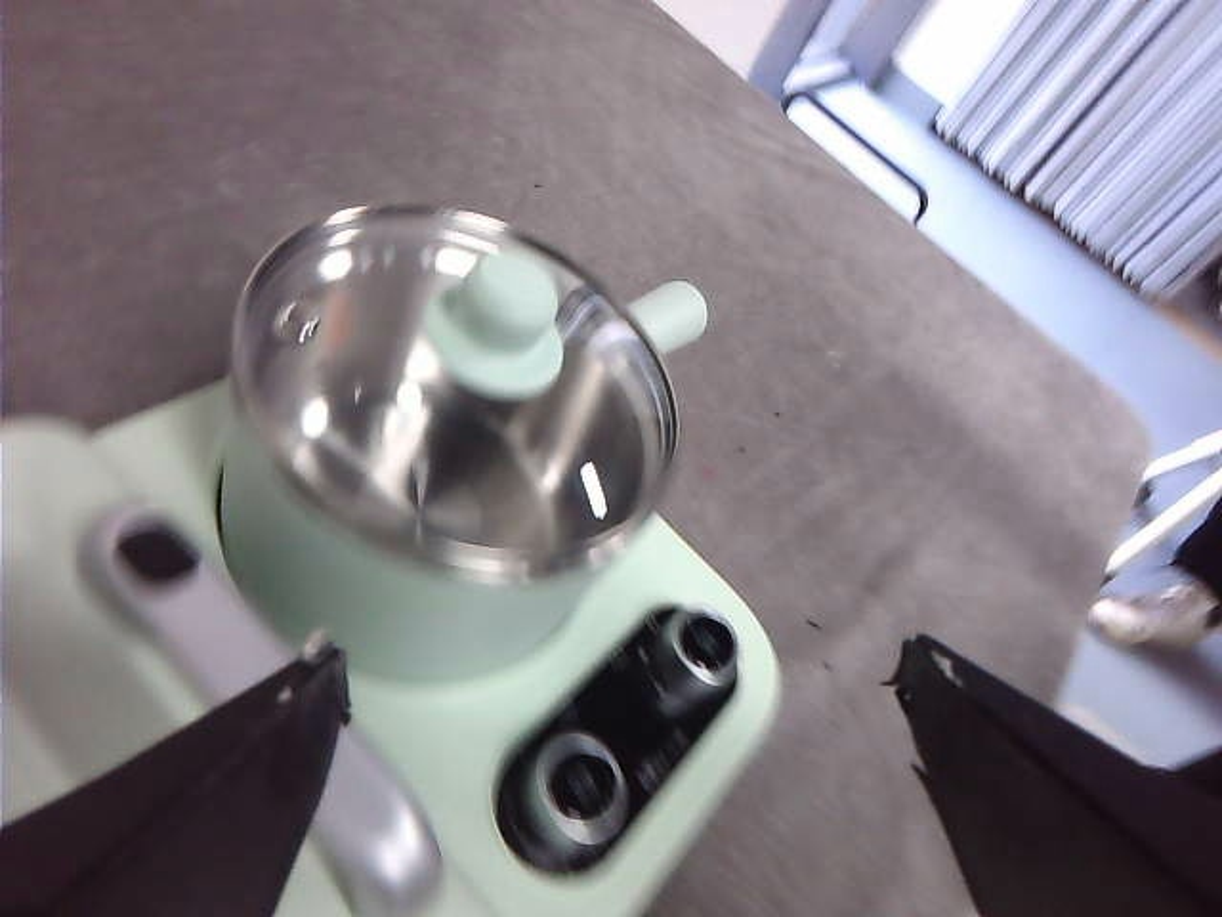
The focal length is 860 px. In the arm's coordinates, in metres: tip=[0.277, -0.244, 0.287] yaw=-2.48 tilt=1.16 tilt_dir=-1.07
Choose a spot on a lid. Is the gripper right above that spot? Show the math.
Lid: at (443, 383)
Spot straight below the gripper: below the picture
Gap right in the picture: about -0.031 m
Gap up in the picture: about 0.154 m
Picture right, in the arm's axes = (cos(yaw), sin(yaw)) = (cos(-2.48), sin(-2.48)) = (-0.789, -0.614)
Picture up, in the arm's axes = (-sin(yaw), cos(yaw)) = (0.614, -0.789)
Move = gap right * picture right + gap up * picture up = -0.031 * (-0.789, -0.614) + 0.154 * (0.614, -0.789) = (0.119, -0.102) m
Target = tip + move = (0.277, -0.244) + (0.119, -0.102) = (0.396, -0.346) m
Distance to move = sqrt(0.119^2 + (-0.102)^2) = 0.157 m
Lined up (within 0.02 m)? 0.157 >= 0.02, so no
